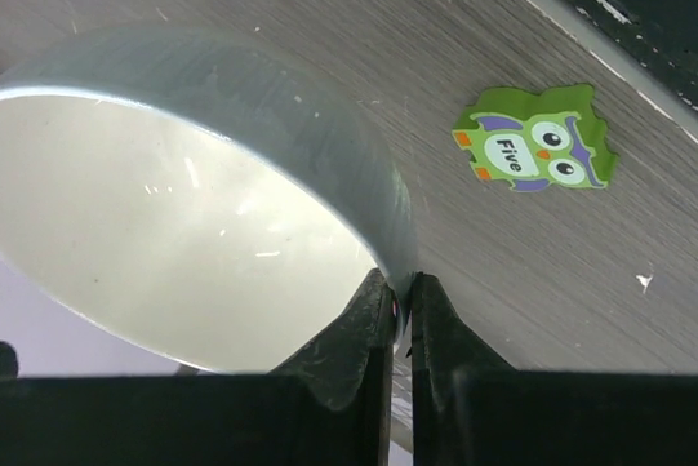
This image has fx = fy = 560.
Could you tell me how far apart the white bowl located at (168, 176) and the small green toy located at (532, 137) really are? Best guess: 6 inches.
